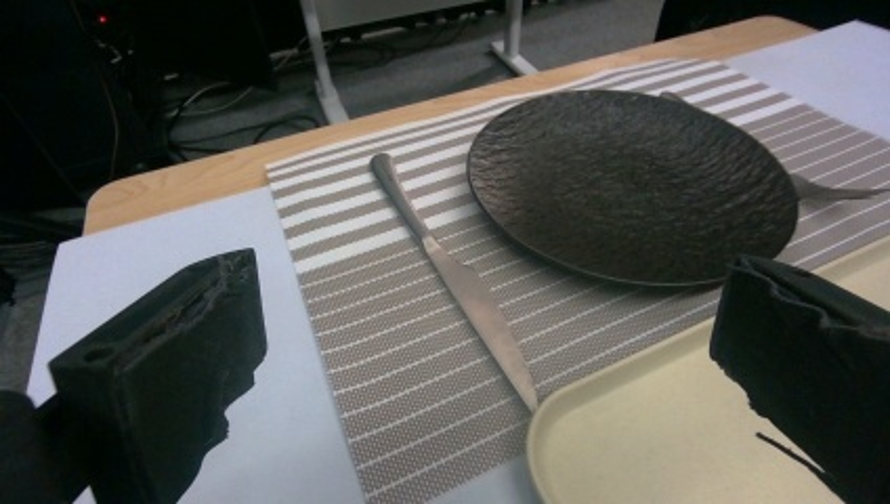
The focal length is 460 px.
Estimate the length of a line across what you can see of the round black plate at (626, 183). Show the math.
Actual span ≈ 20.3 cm
Edge pixels: (468, 160), (795, 214)
Span in pixels = √((795 - 468)² + (214 - 160)²) = 331 px
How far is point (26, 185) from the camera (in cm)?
106.1
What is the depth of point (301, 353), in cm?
24.2
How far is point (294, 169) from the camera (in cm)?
36.3
